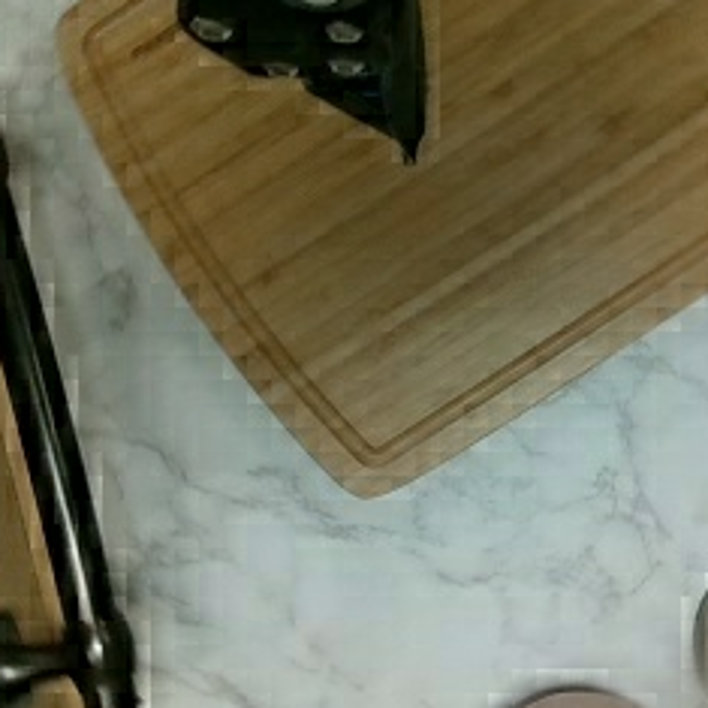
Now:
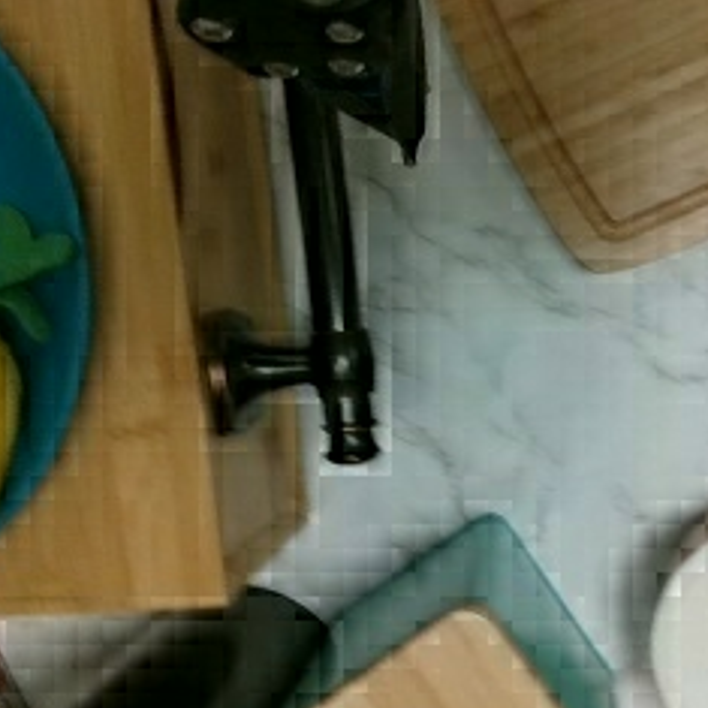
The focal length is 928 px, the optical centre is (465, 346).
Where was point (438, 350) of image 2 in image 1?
[227, 595]
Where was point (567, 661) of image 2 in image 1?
out of view
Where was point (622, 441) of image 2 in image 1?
[421, 655]
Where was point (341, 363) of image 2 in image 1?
[96, 648]
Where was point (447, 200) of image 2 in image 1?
[215, 446]
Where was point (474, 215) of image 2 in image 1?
[243, 456]
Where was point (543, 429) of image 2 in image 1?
[343, 656]
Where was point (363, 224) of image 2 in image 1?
[135, 482]
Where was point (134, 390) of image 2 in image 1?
out of view
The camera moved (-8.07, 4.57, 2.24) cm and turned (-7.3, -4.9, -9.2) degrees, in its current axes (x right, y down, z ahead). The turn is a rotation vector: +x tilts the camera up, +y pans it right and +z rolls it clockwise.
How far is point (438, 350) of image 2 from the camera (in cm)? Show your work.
In image 1: (227, 595)
Lens distortion: small
Corrected for the turn = (227, 595) rotated by (7.3, 4.9, 9.2) degrees = (288, 436)
Parallax in x = 288 − 438 = -150 px
Pixels from centre = 288 − 465 = -177 px
Depth = (focal length × move right − pixels from centre × move ahead) ÷ parallax = (928 × (-8.07) − (-177) × 2.24) ÷ (-150) = (-7488.96 − (-396.48)) ÷ (-150) = -7092.48 ÷ (-150) = 47.3 cm
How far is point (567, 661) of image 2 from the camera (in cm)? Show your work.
In image 1: out of view, so can't triangulate
Estimated depth ≈ 39.9 cm
